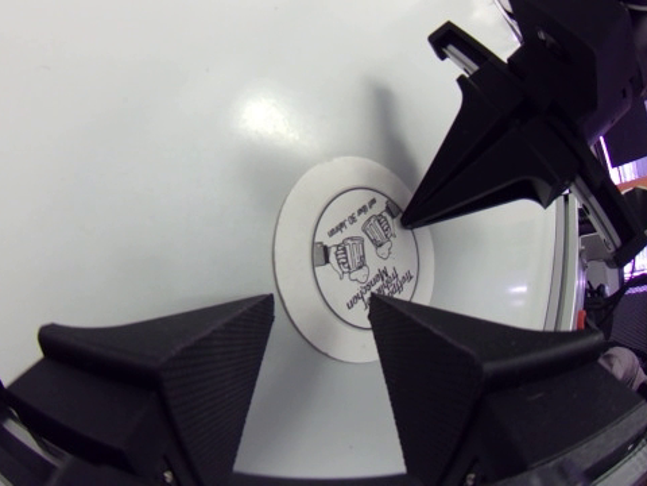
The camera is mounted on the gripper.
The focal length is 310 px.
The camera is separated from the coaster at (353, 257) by six inches.
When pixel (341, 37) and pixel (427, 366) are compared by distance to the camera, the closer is pixel (427, 366).
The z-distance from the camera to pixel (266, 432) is four inches.
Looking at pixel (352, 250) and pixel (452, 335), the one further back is pixel (352, 250).
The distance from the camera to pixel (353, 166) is six inches.
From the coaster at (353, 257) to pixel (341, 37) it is five inches.
